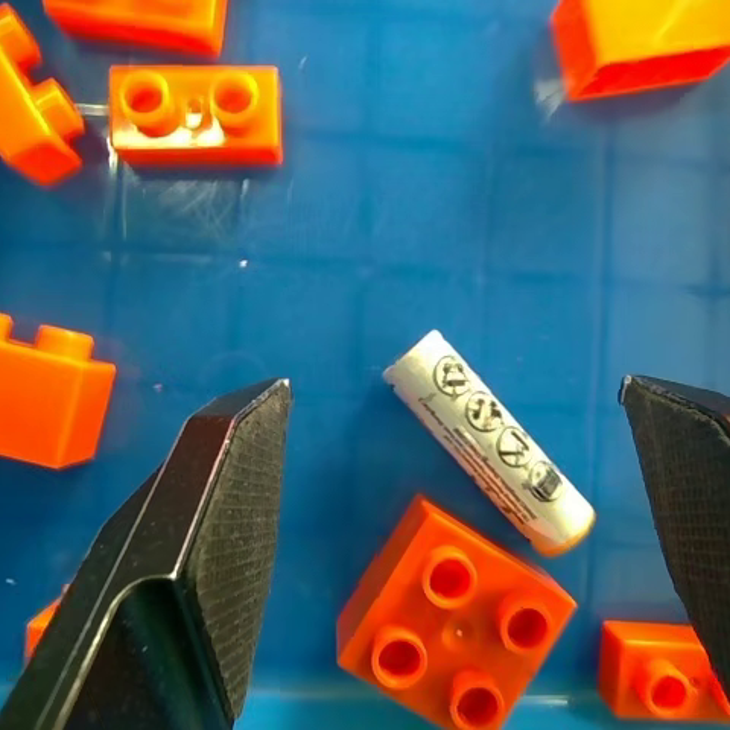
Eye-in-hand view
Operator: I'd like to know the width of the slim white battery. Answer in millimeters. A rough figure will do. Return JSON.
Robot: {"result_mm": 15}
Operator: What's the distance between the orange brick and the slim white battery, in millimeters? A rough figure will do. Return JSON.
Robot: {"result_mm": 32}
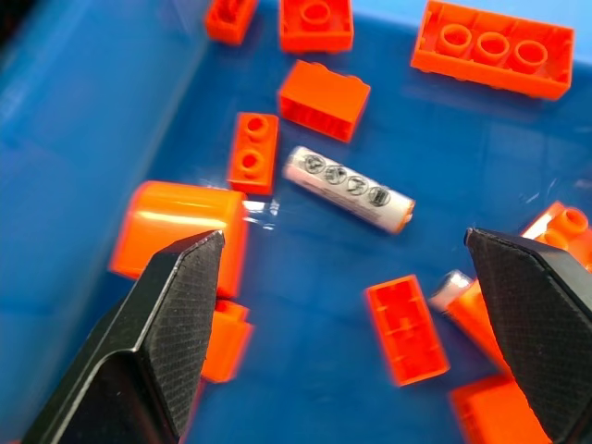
Operator: I'd like to know the width of the orange bricks. Answer in millimeters. A rough figure will do. Return JSON.
Robot: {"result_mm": 26}
Operator: What's the distance between the orange bricks and the battery, in millimeters? A rough figure will do. Return JSON.
Robot: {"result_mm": 43}
